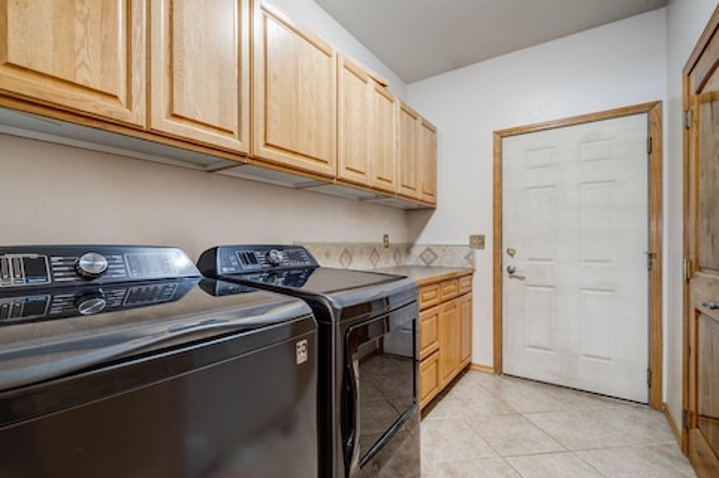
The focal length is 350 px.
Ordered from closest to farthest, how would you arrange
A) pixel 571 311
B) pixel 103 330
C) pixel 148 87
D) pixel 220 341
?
pixel 103 330
pixel 220 341
pixel 148 87
pixel 571 311

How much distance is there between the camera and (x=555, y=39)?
2.92 metres

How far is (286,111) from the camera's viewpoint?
161 centimetres

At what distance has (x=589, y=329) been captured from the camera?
9.17 ft

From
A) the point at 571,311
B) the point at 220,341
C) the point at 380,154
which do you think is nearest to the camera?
the point at 220,341

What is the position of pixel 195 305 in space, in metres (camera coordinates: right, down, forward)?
(-0.40, 0.16, 0.81)

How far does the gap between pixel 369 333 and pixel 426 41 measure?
2549 mm

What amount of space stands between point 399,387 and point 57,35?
5.24ft

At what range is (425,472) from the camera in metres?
1.79

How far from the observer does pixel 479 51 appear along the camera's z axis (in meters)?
3.04

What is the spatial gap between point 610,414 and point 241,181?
2765 mm

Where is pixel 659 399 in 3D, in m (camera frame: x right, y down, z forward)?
(1.99, 1.08, 2.55)

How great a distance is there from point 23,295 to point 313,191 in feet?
5.25

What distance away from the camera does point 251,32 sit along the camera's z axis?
143cm

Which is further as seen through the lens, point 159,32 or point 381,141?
point 381,141

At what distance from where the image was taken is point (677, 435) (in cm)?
216

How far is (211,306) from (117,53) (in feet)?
2.80

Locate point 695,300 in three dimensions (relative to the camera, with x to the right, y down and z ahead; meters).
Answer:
(1.61, 0.30, 1.86)

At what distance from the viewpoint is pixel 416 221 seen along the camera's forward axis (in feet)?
11.5

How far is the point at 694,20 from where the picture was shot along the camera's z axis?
1.95 m

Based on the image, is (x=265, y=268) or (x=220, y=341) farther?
(x=265, y=268)

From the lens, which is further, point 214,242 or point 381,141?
point 381,141

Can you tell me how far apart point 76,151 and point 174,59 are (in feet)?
1.57
